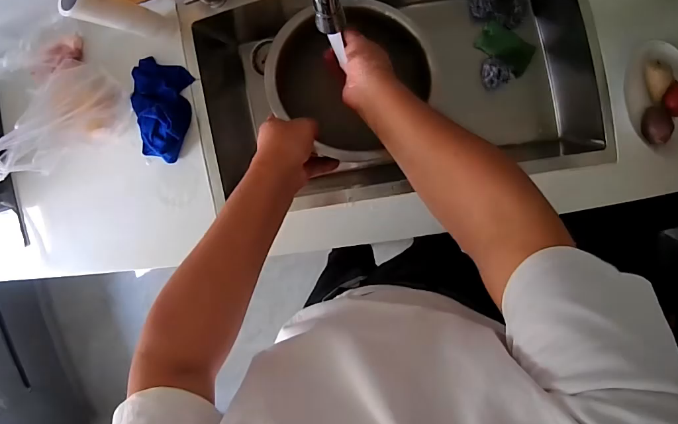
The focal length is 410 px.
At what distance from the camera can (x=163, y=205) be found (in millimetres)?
725

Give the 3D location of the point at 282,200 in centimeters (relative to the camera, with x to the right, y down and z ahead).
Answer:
(-6.3, -1.2, 44.6)

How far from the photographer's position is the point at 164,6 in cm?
64.0

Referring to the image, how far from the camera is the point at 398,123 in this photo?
0.434 m

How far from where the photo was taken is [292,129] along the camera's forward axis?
0.477 meters

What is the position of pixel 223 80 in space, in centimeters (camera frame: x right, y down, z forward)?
(-26.5, -30.9, 88.7)

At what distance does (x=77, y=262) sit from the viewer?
795mm

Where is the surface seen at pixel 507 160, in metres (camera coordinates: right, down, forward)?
(0.166, -0.049, 0.373)

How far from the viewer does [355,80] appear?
1.570ft

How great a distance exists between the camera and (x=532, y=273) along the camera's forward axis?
280 millimetres

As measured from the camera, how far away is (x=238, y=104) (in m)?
0.877

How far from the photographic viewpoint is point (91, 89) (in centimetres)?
59.6
